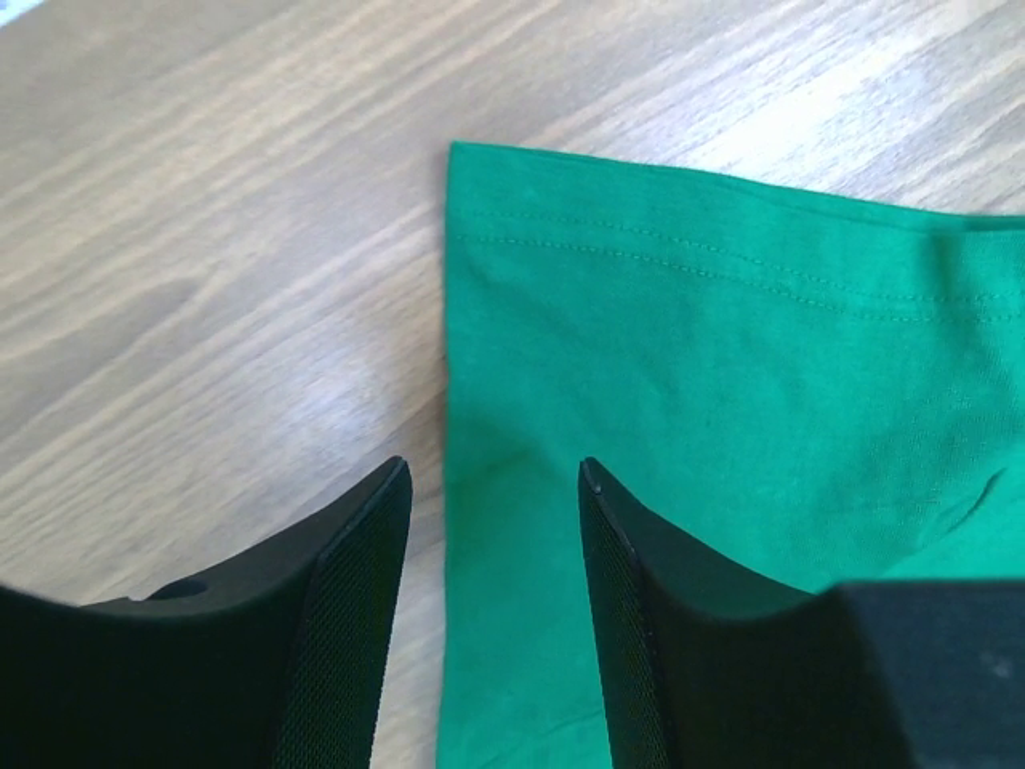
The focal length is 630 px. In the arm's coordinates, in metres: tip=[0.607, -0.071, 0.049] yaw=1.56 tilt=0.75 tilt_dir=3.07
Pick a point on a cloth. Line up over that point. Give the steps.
Cloth: at (791, 364)
Spot straight below the gripper: (491, 440)
Offset right in the image ≈ 0.085 m
Offset up in the image ≈ 0.021 m
Image right, in the arm's axes = (cos(yaw), sin(yaw)) = (cos(1.56), sin(1.56)) = (0.011, 1.000)
Image up, in the arm's axes = (-sin(yaw), cos(yaw)) = (-1.000, 0.011)
Move = offset right × image right + offset up × image up = 0.085 × (0.011, 1.000) + 0.021 × (-1.000, 0.011) = (-0.020, 0.085) m
New position = tip + move = (0.607, -0.071) + (-0.020, 0.085) = (0.587, 0.014) m
Distance to move = √((-0.020)² + 0.085²) = 0.087 m
Lined up before moving (within 0.02 m)? 0.087 ≥ 0.02, so no
